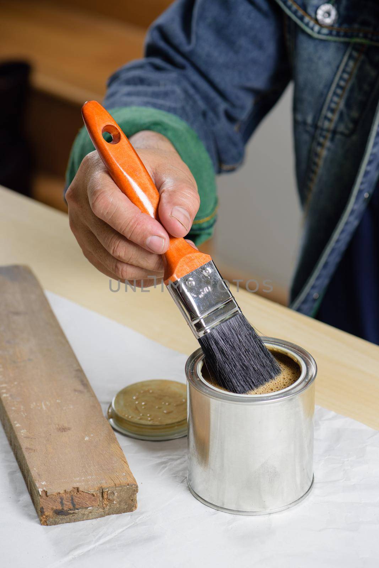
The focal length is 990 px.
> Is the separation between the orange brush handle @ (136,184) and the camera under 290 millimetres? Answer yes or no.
no
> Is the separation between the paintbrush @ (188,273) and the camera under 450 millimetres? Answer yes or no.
no
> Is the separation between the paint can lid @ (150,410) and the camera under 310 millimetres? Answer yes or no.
no
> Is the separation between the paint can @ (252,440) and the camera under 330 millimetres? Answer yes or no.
no
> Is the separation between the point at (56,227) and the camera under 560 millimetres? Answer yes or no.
no
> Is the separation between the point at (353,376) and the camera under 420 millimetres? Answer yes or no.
no
